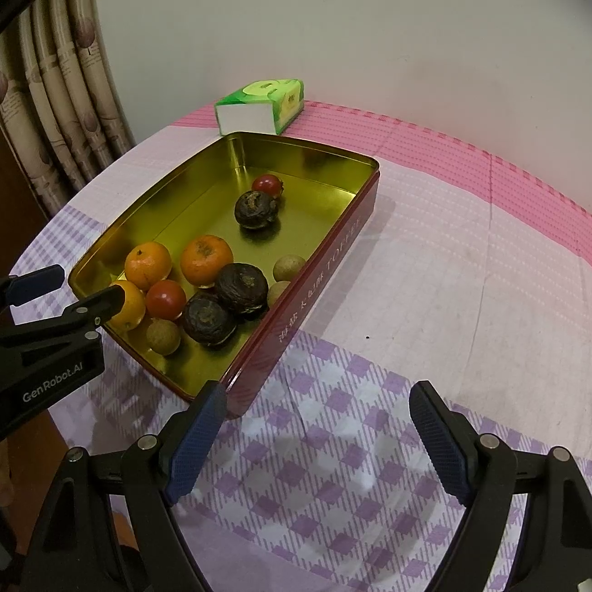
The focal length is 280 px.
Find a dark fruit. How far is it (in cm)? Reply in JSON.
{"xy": [240, 286], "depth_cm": 17.7}
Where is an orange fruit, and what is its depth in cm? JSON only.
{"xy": [149, 264], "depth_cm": 18.8}
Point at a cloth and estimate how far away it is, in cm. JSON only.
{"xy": [477, 282], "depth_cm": 21.6}
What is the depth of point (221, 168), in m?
0.28
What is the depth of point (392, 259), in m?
0.23
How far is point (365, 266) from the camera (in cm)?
22.2
